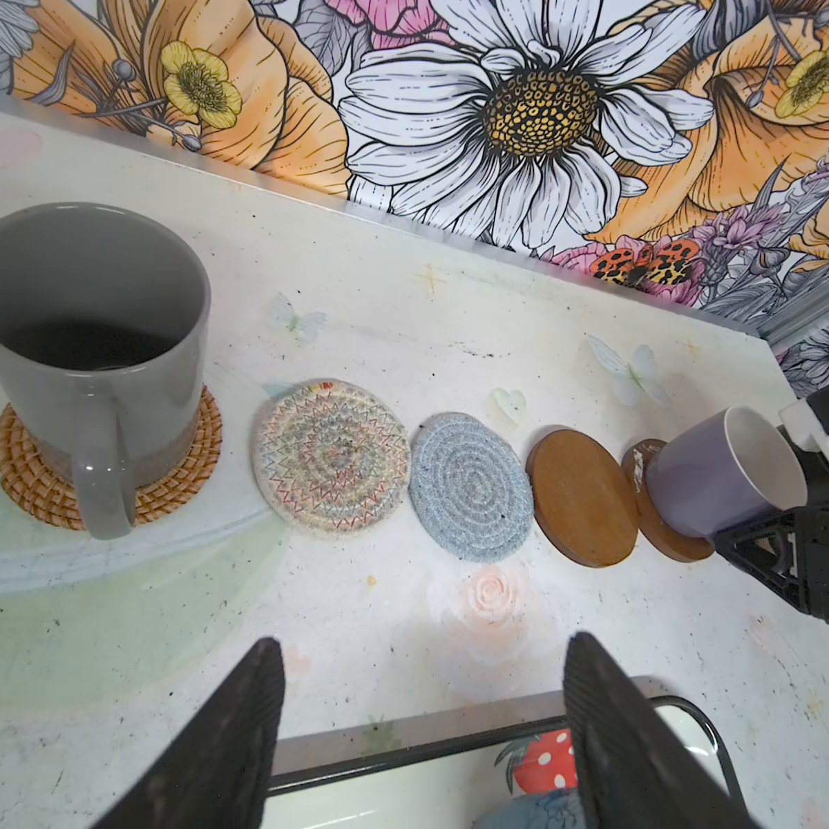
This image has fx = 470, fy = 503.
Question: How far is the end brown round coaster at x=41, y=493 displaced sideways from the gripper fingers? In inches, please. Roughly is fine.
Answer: 8 in left

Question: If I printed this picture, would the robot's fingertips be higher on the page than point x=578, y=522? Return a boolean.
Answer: false

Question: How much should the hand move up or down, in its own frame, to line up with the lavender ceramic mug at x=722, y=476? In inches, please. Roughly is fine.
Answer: 5 in down

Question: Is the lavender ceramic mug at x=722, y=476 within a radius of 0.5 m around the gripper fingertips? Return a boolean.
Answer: true

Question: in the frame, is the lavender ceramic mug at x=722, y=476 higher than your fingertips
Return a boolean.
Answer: true

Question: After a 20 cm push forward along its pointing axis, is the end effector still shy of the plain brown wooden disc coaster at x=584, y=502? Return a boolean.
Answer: true

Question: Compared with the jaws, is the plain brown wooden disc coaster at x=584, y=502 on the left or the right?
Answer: right

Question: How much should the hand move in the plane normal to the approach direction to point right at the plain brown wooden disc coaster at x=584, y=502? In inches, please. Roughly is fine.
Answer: 5 in right, then 6 in down

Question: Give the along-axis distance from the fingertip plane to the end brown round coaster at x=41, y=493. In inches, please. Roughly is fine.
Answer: ~5 in

